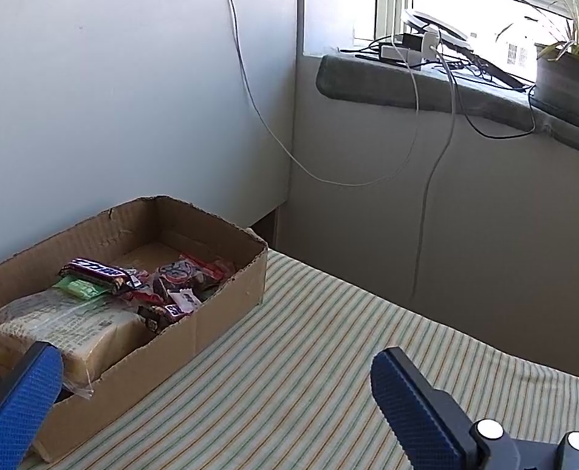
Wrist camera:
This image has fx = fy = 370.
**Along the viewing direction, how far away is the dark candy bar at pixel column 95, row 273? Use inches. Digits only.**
10.9

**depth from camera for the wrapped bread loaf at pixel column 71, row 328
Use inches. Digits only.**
8.1

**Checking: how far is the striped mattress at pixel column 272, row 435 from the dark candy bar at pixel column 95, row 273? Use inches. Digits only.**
7.5

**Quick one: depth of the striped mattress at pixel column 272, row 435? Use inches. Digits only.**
9.6

